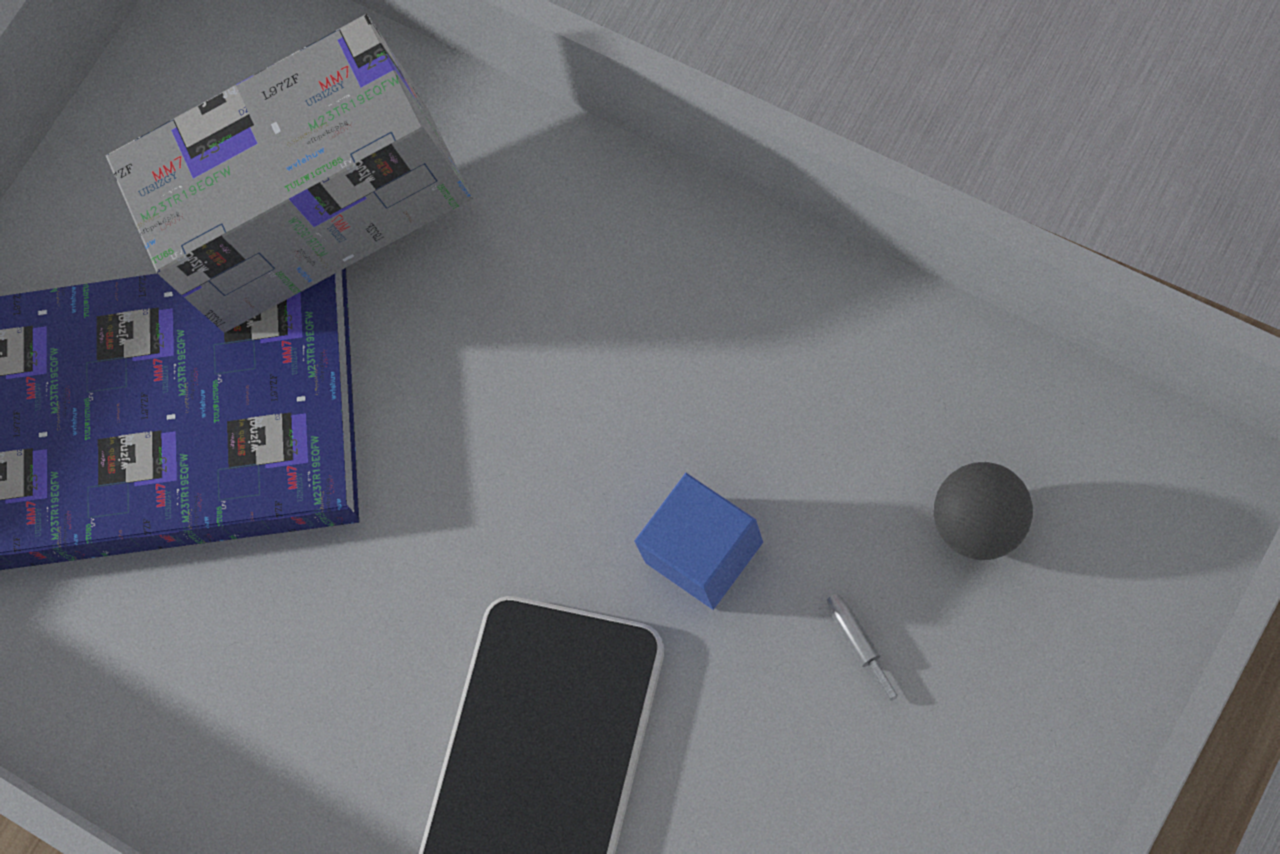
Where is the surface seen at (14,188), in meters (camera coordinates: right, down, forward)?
(-0.290, -0.111, 1.058)

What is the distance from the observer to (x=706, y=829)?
0.915m

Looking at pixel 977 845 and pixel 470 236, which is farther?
pixel 470 236

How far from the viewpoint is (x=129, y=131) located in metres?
1.059

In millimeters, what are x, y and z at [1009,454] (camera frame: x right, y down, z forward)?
(154, 11, 949)

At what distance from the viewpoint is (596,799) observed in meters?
0.917

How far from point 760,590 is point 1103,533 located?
0.142 meters

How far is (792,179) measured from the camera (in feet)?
3.172

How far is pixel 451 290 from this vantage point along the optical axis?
3.312 ft

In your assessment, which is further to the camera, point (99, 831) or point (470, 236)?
point (470, 236)

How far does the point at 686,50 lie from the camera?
6.319 feet

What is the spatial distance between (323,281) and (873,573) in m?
0.271

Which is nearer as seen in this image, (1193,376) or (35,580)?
(1193,376)

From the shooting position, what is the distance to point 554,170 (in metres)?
1.022

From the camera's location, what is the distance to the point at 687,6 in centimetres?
194.0

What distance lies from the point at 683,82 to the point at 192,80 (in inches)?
10.09

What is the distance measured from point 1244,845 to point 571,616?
87.5cm
